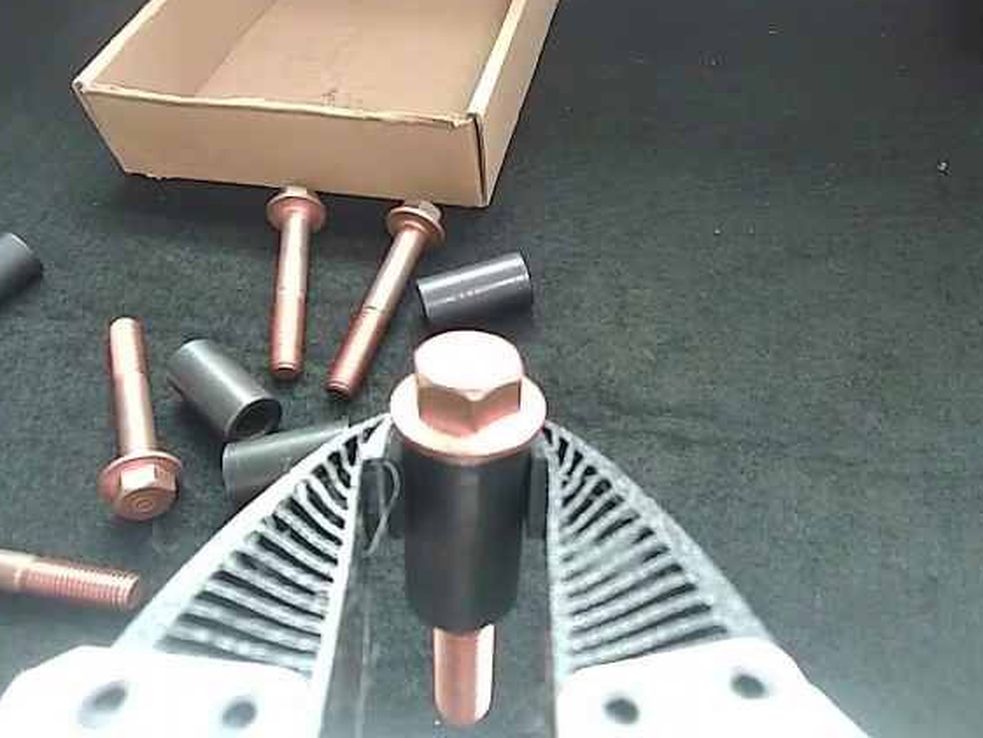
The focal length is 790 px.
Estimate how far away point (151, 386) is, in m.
0.261
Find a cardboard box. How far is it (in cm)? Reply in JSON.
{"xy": [298, 135], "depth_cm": 28.5}
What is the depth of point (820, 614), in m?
0.194
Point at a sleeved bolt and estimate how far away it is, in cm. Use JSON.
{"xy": [463, 518], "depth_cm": 11.7}
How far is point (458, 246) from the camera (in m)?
0.293
